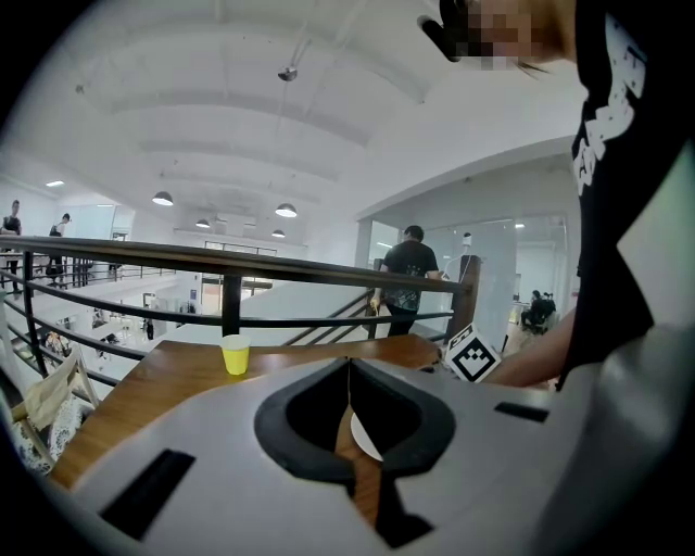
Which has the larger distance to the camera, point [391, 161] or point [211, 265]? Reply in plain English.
point [391, 161]
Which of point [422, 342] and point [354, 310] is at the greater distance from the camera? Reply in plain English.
Point [354, 310] sits farther back.
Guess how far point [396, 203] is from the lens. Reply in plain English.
Somewhere near 2.35 metres.
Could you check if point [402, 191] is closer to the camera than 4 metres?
Yep.
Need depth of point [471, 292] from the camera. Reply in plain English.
Maybe 1.17 metres.
